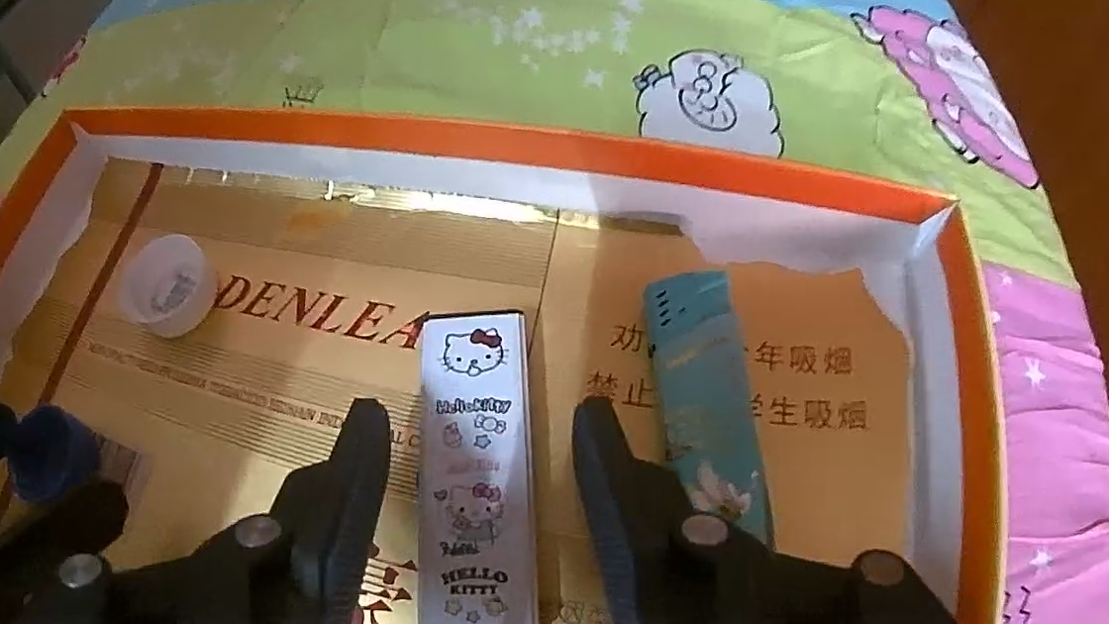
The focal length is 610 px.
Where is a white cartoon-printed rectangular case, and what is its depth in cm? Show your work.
Position in the image: (478, 473)
Edge pixels: (418, 483), (532, 478)
Size in pixels = √((532 − 418)² + (483 − 478)²) = 114 px
Physical size ≈ 2.5 cm
Depth = focal length × physical size / size in pixels = 610 × 2.5 / 114 = 13.4 cm
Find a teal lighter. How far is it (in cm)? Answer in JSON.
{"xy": [706, 409], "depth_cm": 12.6}
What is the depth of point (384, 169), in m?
0.175
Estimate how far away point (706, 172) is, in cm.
14.6
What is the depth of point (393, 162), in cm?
17.2
